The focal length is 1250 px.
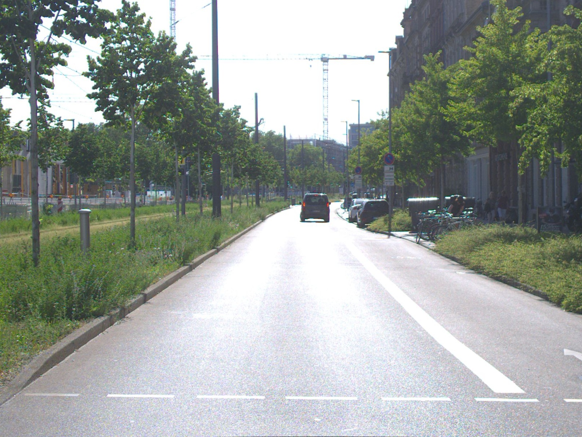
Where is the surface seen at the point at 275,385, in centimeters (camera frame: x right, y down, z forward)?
(-13, 136, 1027)

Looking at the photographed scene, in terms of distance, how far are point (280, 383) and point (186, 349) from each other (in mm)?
2434

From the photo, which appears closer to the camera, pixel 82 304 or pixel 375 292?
pixel 82 304

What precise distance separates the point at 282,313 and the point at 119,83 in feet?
36.3

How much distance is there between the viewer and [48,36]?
53.9ft

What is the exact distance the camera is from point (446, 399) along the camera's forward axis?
31.7 ft

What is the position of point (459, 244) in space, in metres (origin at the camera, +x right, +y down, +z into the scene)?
(4.63, 0.71, 34.08)

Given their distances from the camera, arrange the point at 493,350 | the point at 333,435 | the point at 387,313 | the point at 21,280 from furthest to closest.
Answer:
the point at 387,313
the point at 21,280
the point at 493,350
the point at 333,435

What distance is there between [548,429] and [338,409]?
62.2 inches

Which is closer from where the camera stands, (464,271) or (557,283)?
(557,283)

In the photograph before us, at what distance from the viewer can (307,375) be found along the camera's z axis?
10.9 m

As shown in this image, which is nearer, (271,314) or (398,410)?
(398,410)

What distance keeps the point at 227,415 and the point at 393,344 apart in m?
4.74

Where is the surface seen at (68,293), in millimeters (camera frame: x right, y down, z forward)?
(-2492, 838, 14030)

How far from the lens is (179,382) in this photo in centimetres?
1038

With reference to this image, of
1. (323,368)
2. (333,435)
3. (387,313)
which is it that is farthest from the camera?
(387,313)

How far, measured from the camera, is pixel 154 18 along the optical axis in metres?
26.1

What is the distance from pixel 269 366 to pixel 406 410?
2.54 meters

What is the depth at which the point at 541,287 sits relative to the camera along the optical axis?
21.7 meters

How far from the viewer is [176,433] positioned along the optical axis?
815cm

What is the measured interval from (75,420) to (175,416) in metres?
0.71

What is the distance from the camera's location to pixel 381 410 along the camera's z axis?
359 inches

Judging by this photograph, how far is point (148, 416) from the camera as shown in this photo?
8724mm
